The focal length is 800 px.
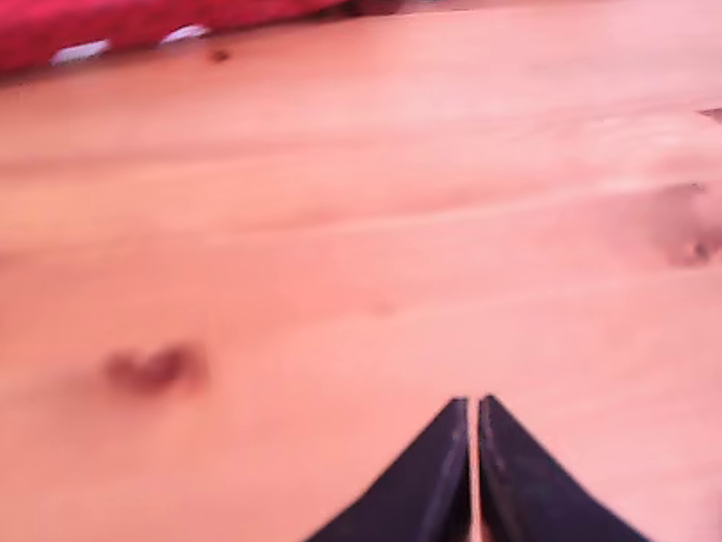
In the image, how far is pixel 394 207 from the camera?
347mm

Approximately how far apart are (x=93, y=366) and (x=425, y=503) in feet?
0.750

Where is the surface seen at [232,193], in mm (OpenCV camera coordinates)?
(-54, -33, 347)

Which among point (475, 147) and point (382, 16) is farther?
point (382, 16)

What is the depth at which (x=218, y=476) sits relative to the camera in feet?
0.902

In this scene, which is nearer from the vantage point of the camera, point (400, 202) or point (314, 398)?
point (314, 398)

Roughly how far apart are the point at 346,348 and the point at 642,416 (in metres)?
0.113

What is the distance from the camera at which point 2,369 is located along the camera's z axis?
295mm

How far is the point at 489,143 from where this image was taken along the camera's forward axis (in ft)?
1.225

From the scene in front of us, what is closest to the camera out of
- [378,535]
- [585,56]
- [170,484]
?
[378,535]

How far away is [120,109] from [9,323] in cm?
11.5

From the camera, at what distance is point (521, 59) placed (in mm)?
411

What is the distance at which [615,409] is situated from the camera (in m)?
0.294

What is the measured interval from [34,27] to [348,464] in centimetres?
22.5

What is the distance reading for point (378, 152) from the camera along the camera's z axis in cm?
36.6

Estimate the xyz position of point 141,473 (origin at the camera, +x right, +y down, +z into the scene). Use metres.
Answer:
(-0.071, 0.066, 0.275)

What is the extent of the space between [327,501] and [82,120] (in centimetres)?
20.6

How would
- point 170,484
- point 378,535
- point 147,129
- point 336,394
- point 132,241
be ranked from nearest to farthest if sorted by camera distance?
point 378,535 → point 170,484 → point 336,394 → point 132,241 → point 147,129

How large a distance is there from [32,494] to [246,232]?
122mm

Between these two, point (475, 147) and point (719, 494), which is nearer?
point (719, 494)

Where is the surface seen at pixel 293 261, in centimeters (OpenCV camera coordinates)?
(-2.7, -0.4, 32.8)

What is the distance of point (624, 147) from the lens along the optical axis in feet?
1.236

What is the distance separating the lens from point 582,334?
0.313 meters
